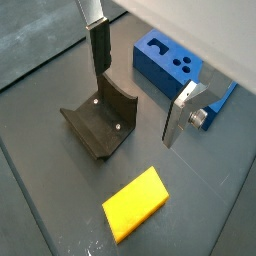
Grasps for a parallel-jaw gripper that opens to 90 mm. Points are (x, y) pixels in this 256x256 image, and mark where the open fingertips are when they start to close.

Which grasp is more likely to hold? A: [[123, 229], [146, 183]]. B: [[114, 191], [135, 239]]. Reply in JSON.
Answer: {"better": "B", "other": "too_narrow"}

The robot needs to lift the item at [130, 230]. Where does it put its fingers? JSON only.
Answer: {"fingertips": [[124, 182], [147, 230]]}

